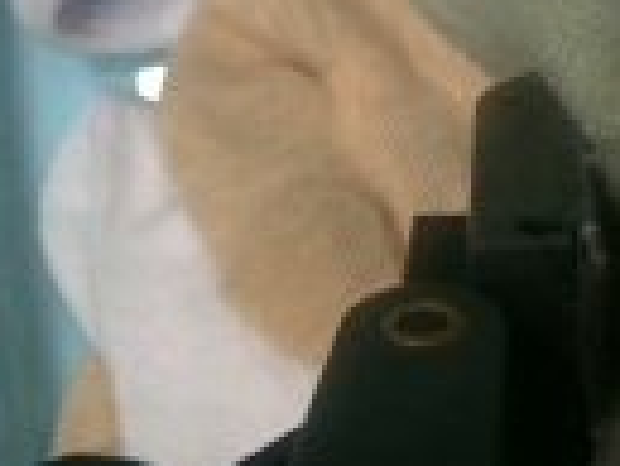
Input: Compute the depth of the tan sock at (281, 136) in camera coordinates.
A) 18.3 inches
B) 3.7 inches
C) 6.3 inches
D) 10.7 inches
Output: C) 6.3 inches
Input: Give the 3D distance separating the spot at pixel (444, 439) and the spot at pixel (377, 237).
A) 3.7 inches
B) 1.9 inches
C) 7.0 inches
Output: A) 3.7 inches
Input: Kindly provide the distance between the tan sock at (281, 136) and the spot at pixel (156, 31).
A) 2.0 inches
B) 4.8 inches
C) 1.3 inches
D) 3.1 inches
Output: C) 1.3 inches
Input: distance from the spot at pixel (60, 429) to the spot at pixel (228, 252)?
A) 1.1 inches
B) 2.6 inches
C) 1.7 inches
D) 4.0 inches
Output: C) 1.7 inches
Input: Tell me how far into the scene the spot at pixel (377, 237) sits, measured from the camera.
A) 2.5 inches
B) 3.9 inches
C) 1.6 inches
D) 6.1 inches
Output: D) 6.1 inches
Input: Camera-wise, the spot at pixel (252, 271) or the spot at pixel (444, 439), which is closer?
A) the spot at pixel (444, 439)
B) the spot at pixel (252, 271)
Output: A) the spot at pixel (444, 439)
